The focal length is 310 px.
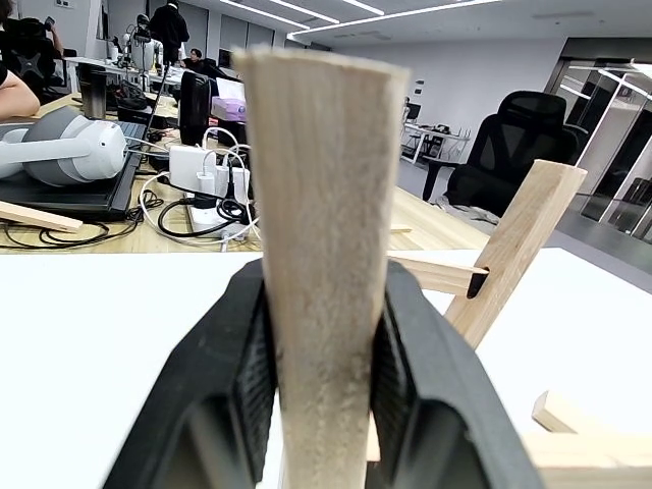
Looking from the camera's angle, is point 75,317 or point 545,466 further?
point 75,317

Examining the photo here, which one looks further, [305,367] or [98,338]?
[98,338]

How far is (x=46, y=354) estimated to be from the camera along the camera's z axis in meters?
0.264

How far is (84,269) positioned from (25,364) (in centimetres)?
14.8

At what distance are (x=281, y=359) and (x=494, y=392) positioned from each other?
4.2cm

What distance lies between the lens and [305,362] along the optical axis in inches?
2.66

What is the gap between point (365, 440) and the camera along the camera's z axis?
79 millimetres

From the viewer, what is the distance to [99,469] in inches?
7.90

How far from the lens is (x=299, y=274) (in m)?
0.060

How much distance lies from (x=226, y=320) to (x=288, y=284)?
15mm

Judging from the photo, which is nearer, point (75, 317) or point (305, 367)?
point (305, 367)

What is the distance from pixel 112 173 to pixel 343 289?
576 mm

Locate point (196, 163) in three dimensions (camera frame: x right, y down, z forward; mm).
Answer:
(-222, -156, 534)

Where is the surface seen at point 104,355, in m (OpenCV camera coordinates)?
(-0.197, 0.091, 0.277)

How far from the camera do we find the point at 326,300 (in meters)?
0.062

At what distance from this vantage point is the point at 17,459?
0.631 feet

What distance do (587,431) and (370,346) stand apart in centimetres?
35.2

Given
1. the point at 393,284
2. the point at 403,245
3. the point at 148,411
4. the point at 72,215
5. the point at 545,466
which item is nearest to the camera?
the point at 148,411

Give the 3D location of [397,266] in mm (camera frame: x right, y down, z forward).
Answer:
(18, 3, 77)

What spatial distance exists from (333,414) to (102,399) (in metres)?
0.254

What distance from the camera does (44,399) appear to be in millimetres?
231

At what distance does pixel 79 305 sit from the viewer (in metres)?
0.321

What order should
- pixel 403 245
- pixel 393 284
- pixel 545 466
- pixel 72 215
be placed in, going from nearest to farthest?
pixel 393 284, pixel 545 466, pixel 72 215, pixel 403 245
